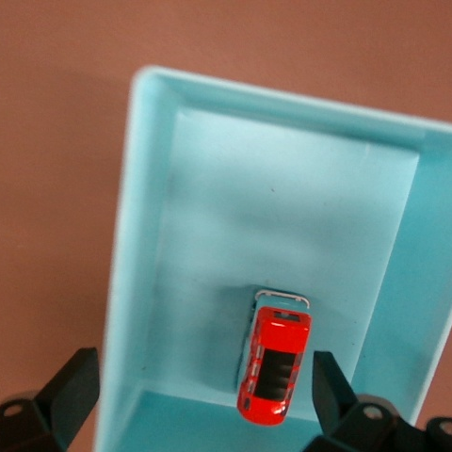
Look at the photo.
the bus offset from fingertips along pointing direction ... 14.3 centimetres
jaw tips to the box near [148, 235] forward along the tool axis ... 15.5 centimetres
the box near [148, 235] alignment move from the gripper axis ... 6.1 centimetres left, 3.5 centimetres up
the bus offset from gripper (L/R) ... 4.9 centimetres right
